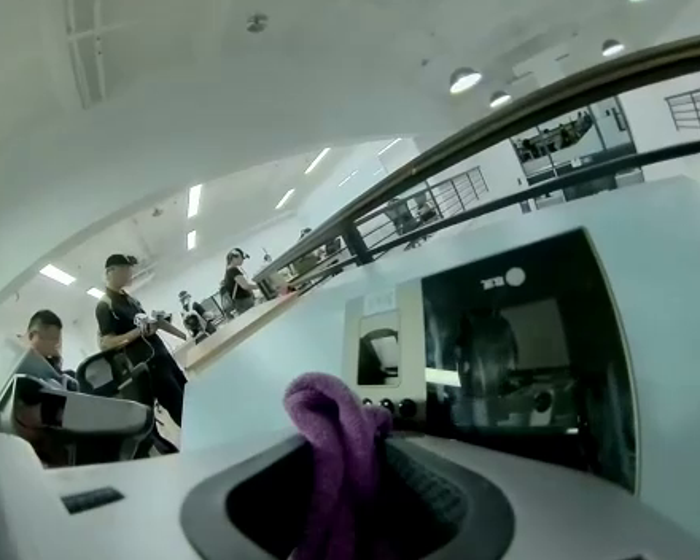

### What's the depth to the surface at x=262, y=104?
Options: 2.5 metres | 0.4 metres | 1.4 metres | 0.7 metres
2.5 metres

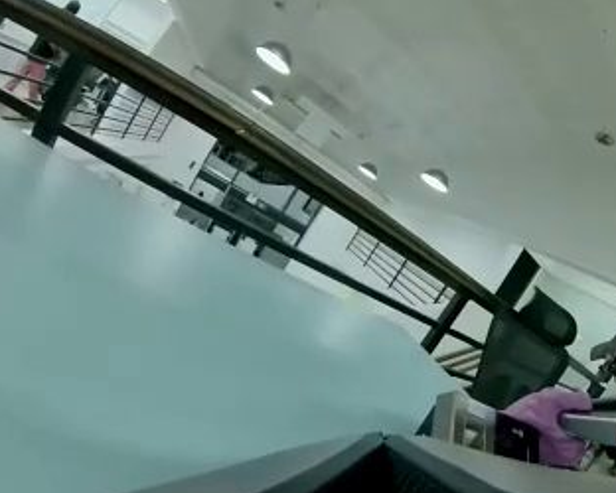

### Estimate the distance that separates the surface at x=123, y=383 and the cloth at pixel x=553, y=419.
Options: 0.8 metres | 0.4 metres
0.4 metres

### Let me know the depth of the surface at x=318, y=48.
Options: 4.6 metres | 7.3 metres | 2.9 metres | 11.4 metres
4.6 metres

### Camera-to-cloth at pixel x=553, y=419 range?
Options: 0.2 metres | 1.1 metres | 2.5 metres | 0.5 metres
0.2 metres

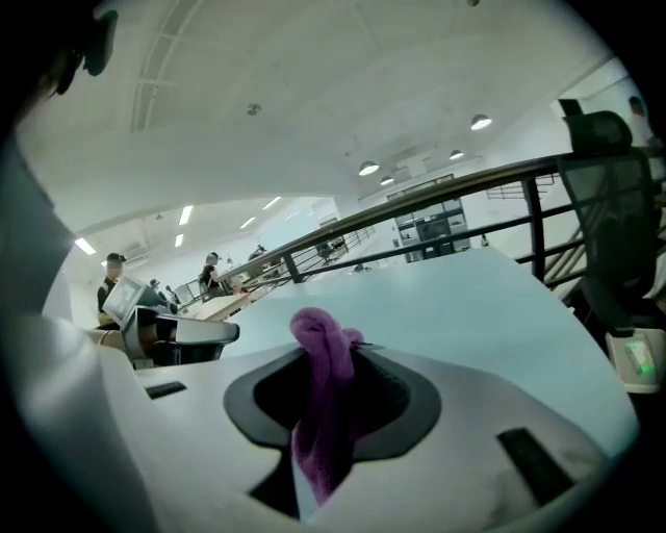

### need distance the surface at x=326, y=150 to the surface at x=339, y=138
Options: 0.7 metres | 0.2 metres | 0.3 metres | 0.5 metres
0.5 metres

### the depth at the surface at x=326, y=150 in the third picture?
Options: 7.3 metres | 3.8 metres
3.8 metres

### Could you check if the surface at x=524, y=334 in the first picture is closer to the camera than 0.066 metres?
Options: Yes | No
No

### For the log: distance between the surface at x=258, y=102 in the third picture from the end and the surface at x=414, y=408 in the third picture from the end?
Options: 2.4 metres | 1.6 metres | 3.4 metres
3.4 metres

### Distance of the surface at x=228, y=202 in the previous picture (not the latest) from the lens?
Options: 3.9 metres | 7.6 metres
7.6 metres

